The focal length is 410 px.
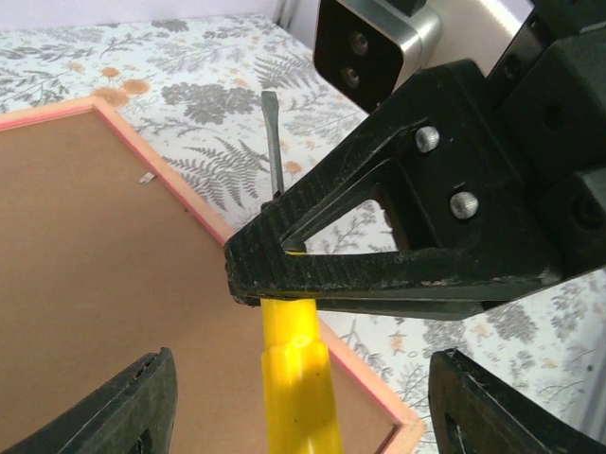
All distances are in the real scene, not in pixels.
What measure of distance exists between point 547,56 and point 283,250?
76 mm

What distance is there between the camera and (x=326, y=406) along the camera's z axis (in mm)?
104

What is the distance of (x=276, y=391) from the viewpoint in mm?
104

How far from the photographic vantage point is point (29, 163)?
0.344 m

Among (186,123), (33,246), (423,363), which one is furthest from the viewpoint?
(186,123)

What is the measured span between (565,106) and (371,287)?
6.0 centimetres

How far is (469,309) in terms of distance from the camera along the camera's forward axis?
0.422 ft

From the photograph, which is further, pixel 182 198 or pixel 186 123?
pixel 186 123

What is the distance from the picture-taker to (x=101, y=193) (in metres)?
0.346

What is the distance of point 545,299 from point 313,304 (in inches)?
17.01

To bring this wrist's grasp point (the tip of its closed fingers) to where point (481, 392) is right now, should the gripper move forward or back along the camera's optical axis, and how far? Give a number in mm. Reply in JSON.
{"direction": "back", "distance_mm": 24}

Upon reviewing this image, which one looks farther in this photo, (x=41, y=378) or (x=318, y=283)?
(x=41, y=378)

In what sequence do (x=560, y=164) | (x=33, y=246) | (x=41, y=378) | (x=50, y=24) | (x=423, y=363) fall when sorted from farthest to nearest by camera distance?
(x=50, y=24) → (x=423, y=363) → (x=33, y=246) → (x=41, y=378) → (x=560, y=164)

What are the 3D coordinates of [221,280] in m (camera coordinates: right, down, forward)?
(-0.066, 0.043, 0.327)

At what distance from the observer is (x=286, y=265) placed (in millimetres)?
108

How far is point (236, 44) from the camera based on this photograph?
63.2 cm

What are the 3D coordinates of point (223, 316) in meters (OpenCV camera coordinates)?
(-0.060, 0.067, 0.307)

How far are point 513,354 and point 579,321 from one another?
120mm

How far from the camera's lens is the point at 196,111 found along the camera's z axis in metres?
0.487

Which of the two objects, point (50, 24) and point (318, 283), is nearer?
point (318, 283)

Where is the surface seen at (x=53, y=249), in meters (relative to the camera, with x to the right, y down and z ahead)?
(-0.185, 0.017, 0.298)

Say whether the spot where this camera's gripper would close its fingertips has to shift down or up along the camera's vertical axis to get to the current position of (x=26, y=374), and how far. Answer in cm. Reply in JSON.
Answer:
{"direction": "down", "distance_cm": 5.4}

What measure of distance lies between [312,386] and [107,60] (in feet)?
1.740

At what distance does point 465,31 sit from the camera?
140mm

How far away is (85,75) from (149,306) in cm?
32.5

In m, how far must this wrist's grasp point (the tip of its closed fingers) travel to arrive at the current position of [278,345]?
0.014

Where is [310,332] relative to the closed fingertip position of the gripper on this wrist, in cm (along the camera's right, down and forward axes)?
(0.2, -0.6, 1.4)
